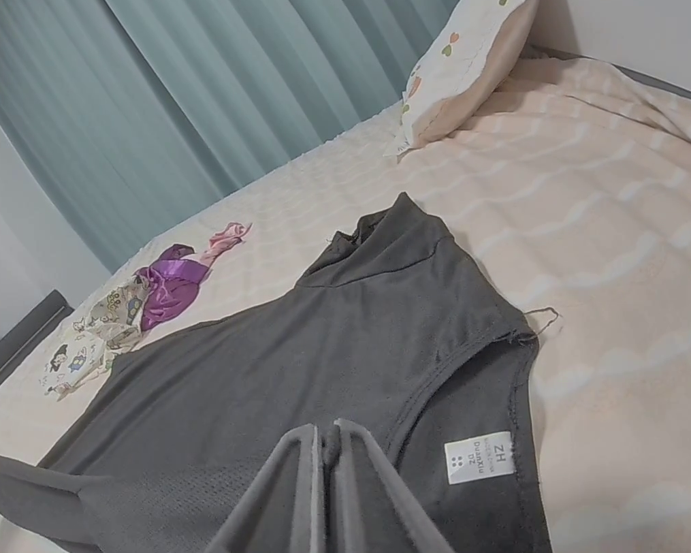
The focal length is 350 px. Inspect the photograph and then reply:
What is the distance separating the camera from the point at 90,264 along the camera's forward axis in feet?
8.286

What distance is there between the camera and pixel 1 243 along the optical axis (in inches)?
77.54

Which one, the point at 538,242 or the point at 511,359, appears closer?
the point at 511,359

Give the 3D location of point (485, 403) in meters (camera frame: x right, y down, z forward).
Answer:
(0.075, 0.068, 0.180)

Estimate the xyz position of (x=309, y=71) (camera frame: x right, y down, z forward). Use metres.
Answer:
(-0.154, -0.929, 1.446)

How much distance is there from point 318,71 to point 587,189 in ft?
4.849

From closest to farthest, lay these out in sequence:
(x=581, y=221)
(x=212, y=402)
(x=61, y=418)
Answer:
(x=581, y=221)
(x=212, y=402)
(x=61, y=418)

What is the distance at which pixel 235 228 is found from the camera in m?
0.793

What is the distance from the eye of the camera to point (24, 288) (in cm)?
211.8

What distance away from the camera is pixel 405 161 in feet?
1.866

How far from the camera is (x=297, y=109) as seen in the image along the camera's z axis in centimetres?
156.7

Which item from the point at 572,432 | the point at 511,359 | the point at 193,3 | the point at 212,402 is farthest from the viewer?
the point at 193,3

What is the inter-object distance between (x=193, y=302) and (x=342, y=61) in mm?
1311

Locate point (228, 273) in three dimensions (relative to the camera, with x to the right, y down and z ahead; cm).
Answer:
(-21.0, -0.4, 61.2)

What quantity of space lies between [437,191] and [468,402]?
0.299 meters

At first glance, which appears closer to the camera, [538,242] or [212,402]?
[538,242]

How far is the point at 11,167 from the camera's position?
2.010 metres

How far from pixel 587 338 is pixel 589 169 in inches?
8.06

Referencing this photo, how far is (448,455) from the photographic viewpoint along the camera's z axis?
0.529ft

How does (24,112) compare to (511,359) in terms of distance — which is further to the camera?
(24,112)

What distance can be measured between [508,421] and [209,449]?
0.226 metres

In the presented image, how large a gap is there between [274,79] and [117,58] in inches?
37.69

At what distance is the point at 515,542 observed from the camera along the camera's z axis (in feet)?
0.390
